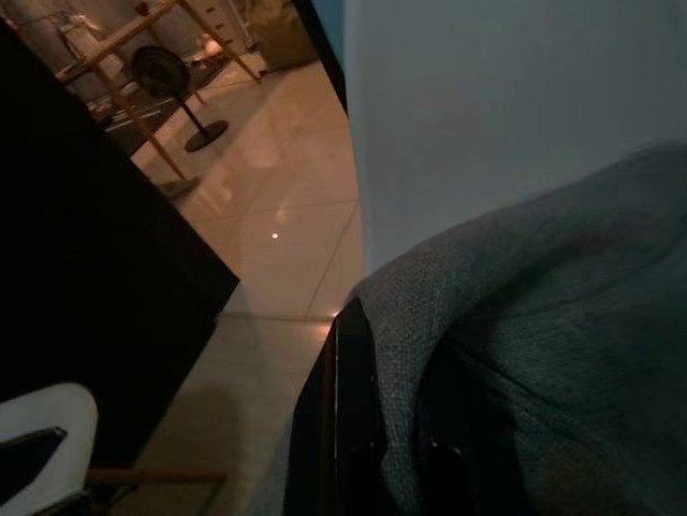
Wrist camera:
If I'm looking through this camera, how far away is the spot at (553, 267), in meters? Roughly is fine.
0.10 m
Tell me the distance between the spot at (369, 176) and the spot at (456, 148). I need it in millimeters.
107 mm
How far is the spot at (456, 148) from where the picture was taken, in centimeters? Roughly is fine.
47 cm
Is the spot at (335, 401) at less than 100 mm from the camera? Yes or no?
yes
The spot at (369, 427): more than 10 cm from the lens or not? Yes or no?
no
